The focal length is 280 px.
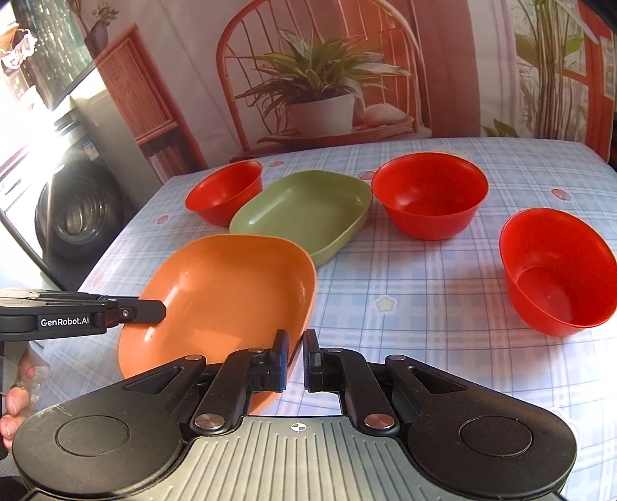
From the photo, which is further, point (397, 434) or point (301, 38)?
point (301, 38)

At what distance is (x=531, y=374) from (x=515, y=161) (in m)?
0.316

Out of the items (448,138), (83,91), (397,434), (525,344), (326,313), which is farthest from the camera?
(83,91)

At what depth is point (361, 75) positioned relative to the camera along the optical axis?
45.2cm

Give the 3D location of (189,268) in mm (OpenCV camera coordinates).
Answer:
(-92, -1, 242)

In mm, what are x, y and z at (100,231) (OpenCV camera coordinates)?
(-943, -184, 1169)

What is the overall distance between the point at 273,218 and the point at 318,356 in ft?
0.903

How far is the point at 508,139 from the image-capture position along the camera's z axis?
352 mm

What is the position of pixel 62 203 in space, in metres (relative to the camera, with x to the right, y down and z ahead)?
(-1.106, -0.312, 1.017)

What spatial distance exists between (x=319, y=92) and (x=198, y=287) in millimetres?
470

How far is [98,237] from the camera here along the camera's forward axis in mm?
1162

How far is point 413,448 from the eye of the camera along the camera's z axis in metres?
0.046

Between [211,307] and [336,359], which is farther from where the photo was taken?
[211,307]

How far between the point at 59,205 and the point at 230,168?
3.870 ft

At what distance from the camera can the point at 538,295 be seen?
0.181 meters

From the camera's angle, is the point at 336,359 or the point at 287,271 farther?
the point at 287,271

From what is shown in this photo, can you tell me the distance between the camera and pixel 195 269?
0.797 ft

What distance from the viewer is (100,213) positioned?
3.900ft

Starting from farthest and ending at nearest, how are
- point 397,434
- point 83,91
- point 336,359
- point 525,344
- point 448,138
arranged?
point 83,91
point 448,138
point 525,344
point 336,359
point 397,434

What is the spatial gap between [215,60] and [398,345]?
620 millimetres

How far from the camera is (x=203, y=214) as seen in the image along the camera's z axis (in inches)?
14.26

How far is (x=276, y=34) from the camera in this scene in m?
0.417

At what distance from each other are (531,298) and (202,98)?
0.696m
